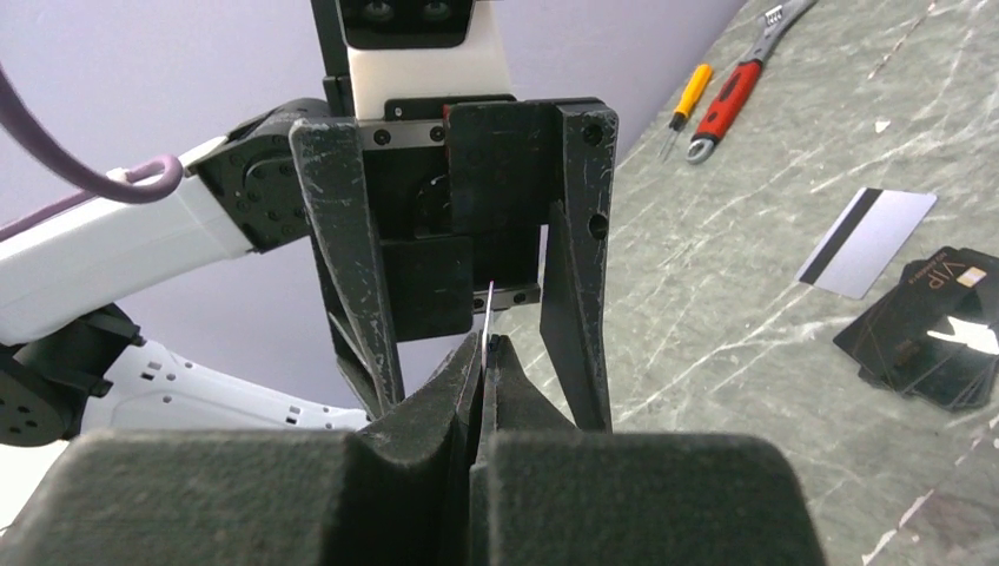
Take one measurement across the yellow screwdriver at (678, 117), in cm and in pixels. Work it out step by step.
Real size: about 12.7 cm
Edges: (659, 154), (707, 65)
Size in pixels = sqrt((707 - 659)^2 + (154 - 65)^2) = 101 px
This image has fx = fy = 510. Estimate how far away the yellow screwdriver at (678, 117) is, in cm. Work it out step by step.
Distance from the camera = focal length * real size / size in pixels = 510 * 12.7 / 101 = 64.1 cm
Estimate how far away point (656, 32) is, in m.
0.687
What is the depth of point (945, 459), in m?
0.255
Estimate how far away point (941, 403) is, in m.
0.266
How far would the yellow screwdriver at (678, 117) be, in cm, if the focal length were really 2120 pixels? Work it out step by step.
Distance from the camera = focal length * real size / size in pixels = 2120 * 12.7 / 101 = 266.6 cm
